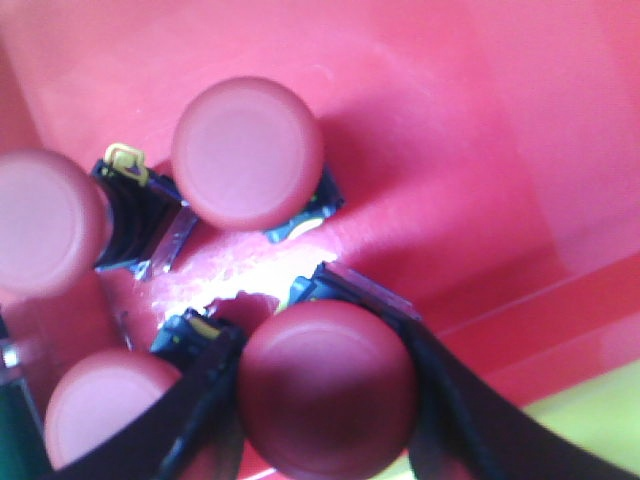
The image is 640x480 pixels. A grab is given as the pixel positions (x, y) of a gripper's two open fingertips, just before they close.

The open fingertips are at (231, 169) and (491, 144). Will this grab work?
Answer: No

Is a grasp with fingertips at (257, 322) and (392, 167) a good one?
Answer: No

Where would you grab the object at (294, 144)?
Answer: [[208, 251], [331, 90]]

